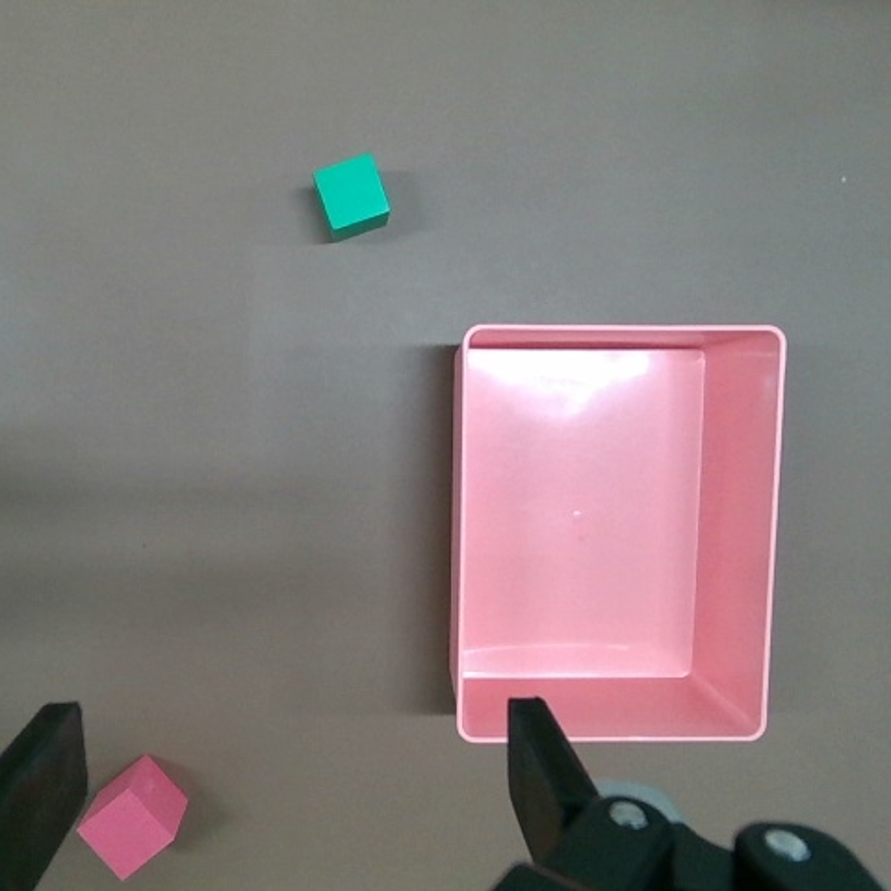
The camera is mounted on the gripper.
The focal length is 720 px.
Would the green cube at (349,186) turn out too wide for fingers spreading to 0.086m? no
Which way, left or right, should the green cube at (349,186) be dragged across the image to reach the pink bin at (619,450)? right
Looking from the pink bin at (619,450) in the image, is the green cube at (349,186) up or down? up
